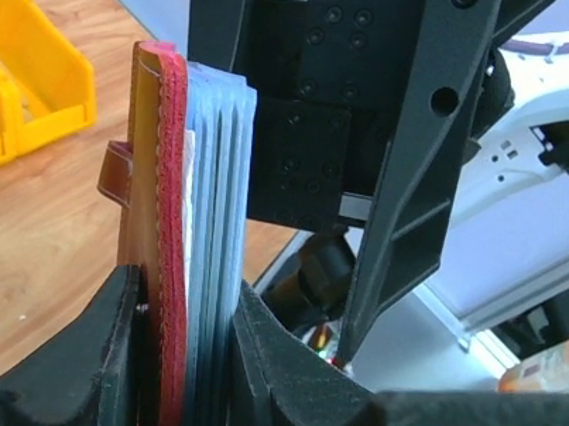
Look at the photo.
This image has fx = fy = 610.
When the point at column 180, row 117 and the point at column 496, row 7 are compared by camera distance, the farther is the point at column 496, row 7.
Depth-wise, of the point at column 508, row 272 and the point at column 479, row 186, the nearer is the point at column 479, row 186.
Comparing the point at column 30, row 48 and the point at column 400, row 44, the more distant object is the point at column 30, row 48.
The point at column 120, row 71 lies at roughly 80.0cm from the camera.
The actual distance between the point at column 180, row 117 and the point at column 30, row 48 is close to 64.3cm.
